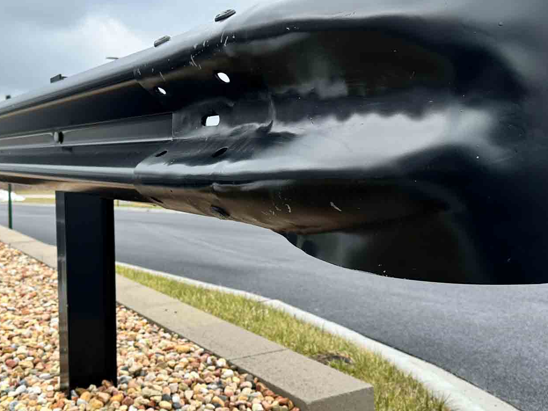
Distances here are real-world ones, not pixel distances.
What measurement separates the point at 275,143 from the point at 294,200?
0.15 meters

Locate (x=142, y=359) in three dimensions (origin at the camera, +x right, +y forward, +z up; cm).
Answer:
(-71, 303, -83)

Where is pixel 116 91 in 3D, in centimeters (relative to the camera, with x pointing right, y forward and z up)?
(-52, 186, 38)

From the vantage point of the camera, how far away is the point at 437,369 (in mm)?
3788

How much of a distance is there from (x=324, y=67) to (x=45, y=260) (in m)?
5.39

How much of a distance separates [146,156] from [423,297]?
4895 millimetres

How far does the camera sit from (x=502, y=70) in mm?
959

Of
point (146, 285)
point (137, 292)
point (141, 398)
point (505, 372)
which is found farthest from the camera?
point (146, 285)

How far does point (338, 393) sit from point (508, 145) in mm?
1860

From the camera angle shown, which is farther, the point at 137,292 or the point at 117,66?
the point at 137,292

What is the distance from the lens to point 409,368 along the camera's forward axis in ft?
11.6

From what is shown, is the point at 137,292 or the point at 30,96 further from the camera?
the point at 137,292

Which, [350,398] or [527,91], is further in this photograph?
[350,398]

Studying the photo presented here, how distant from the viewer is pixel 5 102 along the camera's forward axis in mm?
3100

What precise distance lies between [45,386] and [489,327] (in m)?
3.69

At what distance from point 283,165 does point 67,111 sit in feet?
4.83

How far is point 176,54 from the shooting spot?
1.49 m

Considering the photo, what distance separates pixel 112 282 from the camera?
104 inches

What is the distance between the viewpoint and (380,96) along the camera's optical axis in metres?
1.06

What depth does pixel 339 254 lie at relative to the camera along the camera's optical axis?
1130mm

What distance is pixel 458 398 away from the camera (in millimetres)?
2993

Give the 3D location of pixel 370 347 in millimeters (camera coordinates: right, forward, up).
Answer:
(660, 4013, -984)

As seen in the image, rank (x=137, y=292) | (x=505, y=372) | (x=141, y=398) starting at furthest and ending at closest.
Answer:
(x=137, y=292)
(x=505, y=372)
(x=141, y=398)
